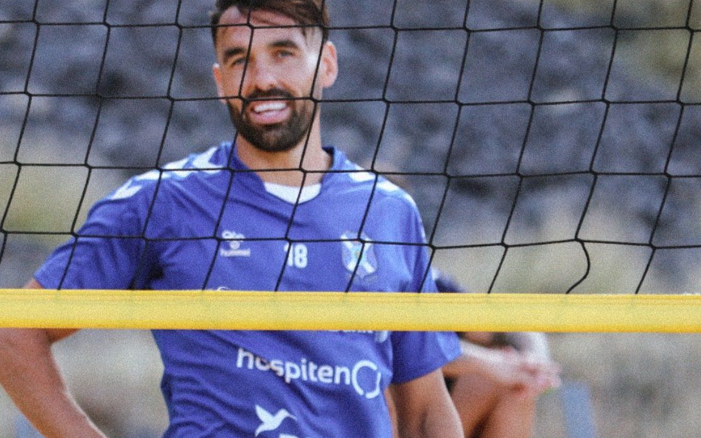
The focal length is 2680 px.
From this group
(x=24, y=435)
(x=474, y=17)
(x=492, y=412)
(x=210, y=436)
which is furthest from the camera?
(x=474, y=17)

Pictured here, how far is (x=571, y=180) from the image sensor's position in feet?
74.4

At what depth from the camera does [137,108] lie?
2351 centimetres

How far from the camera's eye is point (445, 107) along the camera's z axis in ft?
79.2

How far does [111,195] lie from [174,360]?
39cm

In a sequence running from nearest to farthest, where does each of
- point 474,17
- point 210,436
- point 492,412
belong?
point 210,436 → point 492,412 → point 474,17

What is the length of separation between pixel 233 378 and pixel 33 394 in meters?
0.34

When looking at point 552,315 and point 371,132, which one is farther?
point 371,132

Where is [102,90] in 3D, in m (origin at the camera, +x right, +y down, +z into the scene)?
(-2.11, -1.09, 22.82)

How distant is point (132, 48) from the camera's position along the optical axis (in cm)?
2433

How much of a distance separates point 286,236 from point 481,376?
4.41m

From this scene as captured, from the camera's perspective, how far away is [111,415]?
16482 mm

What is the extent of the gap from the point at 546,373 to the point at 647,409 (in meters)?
7.36

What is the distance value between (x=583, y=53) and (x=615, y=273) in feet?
14.9

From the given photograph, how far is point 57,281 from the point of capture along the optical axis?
468 cm

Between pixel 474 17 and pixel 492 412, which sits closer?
pixel 492 412

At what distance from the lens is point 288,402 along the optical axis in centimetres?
458

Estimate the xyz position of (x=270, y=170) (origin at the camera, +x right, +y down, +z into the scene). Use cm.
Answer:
(-15, -9, 495)

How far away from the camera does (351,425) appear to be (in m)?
4.66

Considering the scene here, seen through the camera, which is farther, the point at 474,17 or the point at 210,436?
the point at 474,17

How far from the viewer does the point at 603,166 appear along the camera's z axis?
899 inches

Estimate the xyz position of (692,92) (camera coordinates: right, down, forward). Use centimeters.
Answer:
(338, -125, 2644)

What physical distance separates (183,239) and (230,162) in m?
0.34
